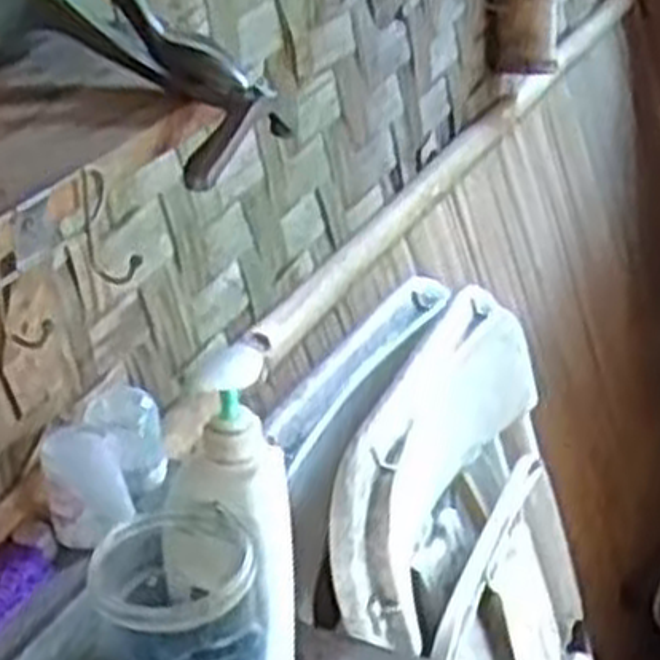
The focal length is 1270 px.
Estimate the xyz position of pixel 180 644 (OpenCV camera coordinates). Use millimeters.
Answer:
(-86, 182, 747)

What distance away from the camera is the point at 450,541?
1.180 metres

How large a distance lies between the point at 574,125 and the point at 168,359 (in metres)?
0.945

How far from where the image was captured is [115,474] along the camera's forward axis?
85.0cm

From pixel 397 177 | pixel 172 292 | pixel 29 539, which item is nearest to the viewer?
pixel 29 539

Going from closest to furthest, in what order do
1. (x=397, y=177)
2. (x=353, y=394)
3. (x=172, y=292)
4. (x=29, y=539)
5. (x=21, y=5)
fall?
1. (x=21, y=5)
2. (x=29, y=539)
3. (x=172, y=292)
4. (x=353, y=394)
5. (x=397, y=177)

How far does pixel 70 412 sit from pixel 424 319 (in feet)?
1.377

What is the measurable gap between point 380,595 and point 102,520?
0.672 ft

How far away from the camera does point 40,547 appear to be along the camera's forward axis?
2.702 feet

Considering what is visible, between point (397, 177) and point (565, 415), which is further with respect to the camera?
point (565, 415)

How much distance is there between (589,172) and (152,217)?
96.0 centimetres

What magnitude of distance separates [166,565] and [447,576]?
39.7cm

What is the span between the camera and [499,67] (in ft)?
5.070

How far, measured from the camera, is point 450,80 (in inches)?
57.66

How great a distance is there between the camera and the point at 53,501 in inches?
32.77

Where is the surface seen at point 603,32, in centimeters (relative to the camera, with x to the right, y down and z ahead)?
(42.0, -45.6, 192.9)

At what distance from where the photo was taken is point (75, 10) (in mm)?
690

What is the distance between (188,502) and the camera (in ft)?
2.666

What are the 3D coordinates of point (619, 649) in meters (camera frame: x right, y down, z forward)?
(0.387, 0.427, 1.711)

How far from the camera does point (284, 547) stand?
0.839m

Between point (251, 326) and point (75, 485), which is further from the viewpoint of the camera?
point (251, 326)

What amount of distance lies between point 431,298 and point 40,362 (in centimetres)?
48.2

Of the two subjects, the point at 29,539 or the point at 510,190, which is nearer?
the point at 29,539
